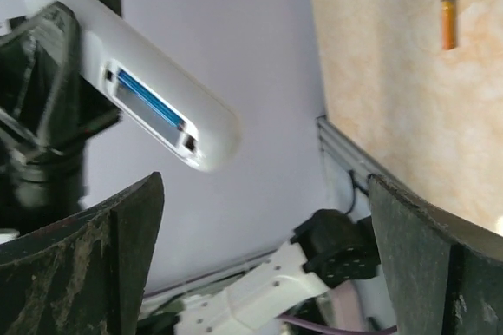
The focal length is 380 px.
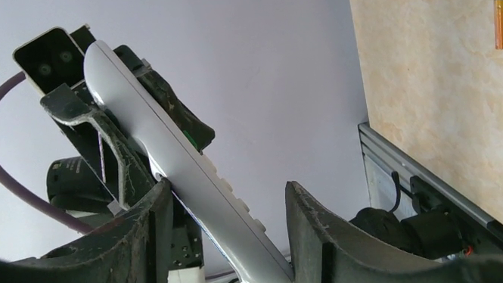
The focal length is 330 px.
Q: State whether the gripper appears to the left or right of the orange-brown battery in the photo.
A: left
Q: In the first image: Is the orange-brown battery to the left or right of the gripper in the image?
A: right
